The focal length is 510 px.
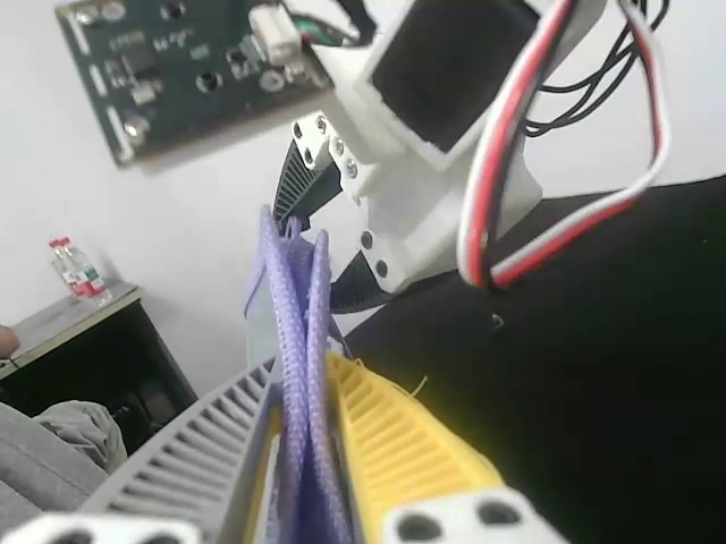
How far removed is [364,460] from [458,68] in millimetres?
86

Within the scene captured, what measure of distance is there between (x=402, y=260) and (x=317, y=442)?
0.216 ft

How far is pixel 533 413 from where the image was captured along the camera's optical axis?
403mm

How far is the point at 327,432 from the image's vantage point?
11.1 centimetres

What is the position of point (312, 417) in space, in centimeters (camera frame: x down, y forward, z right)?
(3.3, 11.2, -0.8)

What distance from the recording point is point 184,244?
4.632ft

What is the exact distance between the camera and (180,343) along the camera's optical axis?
152.1 centimetres

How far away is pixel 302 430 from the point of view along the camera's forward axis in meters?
0.112

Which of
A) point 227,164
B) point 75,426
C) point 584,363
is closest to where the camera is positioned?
point 584,363

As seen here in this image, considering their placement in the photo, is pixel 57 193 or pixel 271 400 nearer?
pixel 271 400

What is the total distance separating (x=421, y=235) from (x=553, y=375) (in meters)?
0.334

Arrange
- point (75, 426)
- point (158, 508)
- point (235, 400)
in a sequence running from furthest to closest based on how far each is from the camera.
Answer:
point (75, 426) → point (235, 400) → point (158, 508)

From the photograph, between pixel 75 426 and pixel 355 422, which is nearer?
pixel 355 422

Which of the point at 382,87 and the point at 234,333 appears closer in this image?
the point at 382,87

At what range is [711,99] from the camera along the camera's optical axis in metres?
0.643

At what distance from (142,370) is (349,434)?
150.2 centimetres

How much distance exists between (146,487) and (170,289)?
1.461 m

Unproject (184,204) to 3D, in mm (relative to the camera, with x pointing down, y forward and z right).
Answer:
(-163, 1369, -437)

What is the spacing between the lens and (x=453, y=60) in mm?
117

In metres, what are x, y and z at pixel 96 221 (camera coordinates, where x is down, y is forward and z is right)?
(-0.119, 1.392, -0.678)

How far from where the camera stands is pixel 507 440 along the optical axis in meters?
0.389

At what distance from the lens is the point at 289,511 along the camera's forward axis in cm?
10.3

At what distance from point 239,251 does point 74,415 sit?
833 mm
